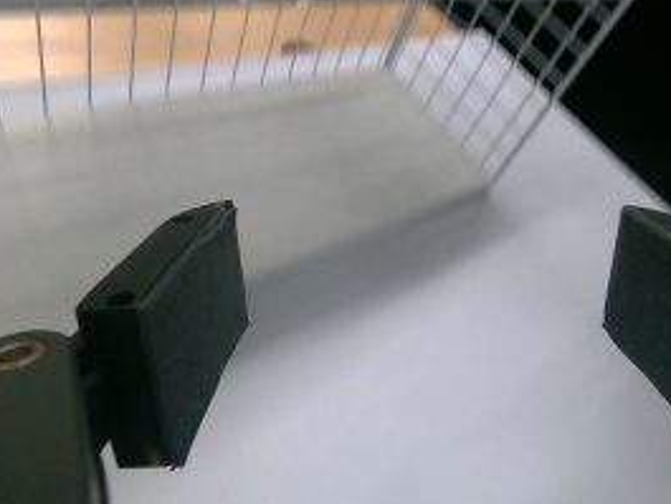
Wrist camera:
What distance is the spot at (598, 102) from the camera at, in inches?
30.6 inches
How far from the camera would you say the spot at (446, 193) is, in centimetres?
42.6 centimetres
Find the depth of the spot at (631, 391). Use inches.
14.9 inches
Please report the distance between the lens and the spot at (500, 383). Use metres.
0.347 metres
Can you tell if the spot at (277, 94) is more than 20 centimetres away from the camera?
yep
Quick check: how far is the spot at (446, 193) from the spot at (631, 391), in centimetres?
20.0 centimetres
